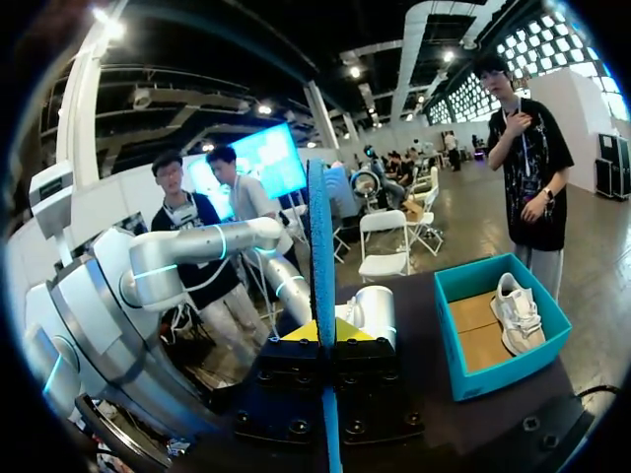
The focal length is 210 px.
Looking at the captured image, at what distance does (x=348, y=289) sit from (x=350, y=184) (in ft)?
8.532

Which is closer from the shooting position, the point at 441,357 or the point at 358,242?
the point at 441,357

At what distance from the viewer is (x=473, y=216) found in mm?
2834

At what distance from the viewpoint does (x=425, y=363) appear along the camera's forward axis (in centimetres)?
44.9

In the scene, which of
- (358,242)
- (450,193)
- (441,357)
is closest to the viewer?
(441,357)

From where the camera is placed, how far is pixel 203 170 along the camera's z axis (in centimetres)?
160.9

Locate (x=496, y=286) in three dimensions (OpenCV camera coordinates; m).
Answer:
(0.581, 0.153, 0.538)

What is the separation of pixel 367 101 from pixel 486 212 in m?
6.017

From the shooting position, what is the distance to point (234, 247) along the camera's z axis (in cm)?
54.9

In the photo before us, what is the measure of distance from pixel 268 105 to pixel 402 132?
15.721 feet

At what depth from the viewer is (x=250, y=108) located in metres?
5.291

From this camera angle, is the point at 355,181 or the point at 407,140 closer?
the point at 355,181

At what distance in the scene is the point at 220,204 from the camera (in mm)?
1733

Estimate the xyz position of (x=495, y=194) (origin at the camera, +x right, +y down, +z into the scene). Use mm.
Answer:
(3488, -1004, 3250)

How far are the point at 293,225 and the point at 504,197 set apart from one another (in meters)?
4.430

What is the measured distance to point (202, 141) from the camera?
189.79 inches

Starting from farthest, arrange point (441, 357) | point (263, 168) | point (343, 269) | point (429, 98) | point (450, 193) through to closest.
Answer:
point (429, 98) → point (450, 193) → point (343, 269) → point (263, 168) → point (441, 357)

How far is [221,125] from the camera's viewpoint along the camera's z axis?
5.015 meters

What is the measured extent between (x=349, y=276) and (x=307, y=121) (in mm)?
6134

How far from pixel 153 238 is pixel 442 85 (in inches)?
352.03

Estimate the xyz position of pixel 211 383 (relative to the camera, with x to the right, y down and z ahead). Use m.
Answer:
(-0.995, 1.195, 1.236)

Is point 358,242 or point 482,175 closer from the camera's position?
point 358,242

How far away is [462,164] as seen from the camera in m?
6.165
